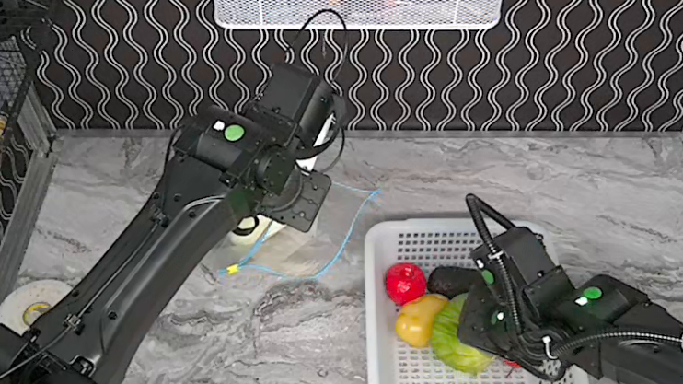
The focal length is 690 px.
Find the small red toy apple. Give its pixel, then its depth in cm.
(406, 283), 97.1 cm
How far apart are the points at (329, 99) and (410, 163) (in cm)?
56.9
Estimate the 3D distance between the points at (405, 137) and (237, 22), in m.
0.43
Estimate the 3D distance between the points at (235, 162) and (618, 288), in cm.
35.5
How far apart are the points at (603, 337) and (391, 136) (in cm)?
72.9
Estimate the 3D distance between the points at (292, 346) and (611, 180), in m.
0.62
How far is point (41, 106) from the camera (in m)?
1.22
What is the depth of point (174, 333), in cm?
98.3
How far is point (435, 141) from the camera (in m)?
1.23
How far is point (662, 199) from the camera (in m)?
1.14
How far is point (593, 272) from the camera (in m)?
1.05
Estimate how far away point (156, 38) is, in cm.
112.6
